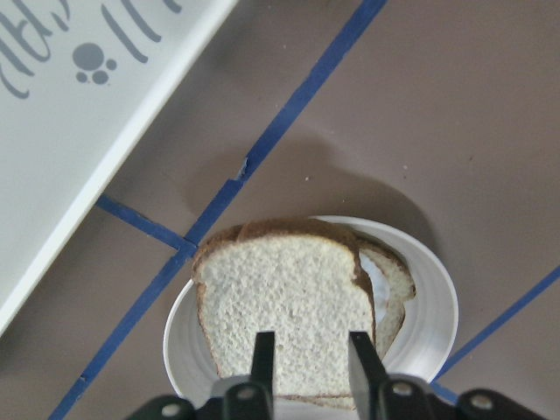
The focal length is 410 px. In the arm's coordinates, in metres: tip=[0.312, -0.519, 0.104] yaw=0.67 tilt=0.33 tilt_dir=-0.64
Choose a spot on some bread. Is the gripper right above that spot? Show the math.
Bread: pixel (286, 276)
Spot straight below the gripper: (293, 271)
Error right in the picture ≈ -0.004 m
Error up in the picture ≈ -0.003 m
Picture right, in the arm's axes = (cos(yaw), sin(yaw)) = (cos(0.67), sin(0.67)) = (0.784, 0.621)
Picture up, in the arm's axes = (-sin(yaw), cos(yaw)) = (-0.621, 0.784)
Move = error right * picture right + error up * picture up = -0.004 * (0.784, 0.621) + (-0.003) * (-0.621, 0.784) = (-0.001, -0.005) m
Target = tip + move = (0.312, -0.519) + (-0.001, -0.005) = (0.311, -0.524) m
Distance to move = sqrt((-0.001)^2 + (-0.005)^2) = 0.005 m
Lined up (within 0.02 m)? 0.005 < 0.02, so yes
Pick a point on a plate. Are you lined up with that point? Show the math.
Plate: pixel (418, 352)
Spot straight below the gripper: (293, 271)
Error right in the picture ≈ 0.098 m
Error up in the picture ≈ -0.105 m
Picture right, in the arm's axes = (cos(yaw), sin(yaw)) = (cos(0.67), sin(0.67)) = (0.784, 0.621)
Picture up, in the arm's axes = (-sin(yaw), cos(yaw)) = (-0.621, 0.784)
Move = error right * picture right + error up * picture up = 0.098 * (0.784, 0.621) + (-0.105) * (-0.621, 0.784) = (0.142, -0.021) m
Target = tip + move = (0.312, -0.519) + (0.142, -0.021) = (0.454, -0.540) m
Distance to move = sqrt(0.142^2 + (-0.021)^2) = 0.144 m
Lined up (within 0.02 m)? 0.144 >= 0.02, so no
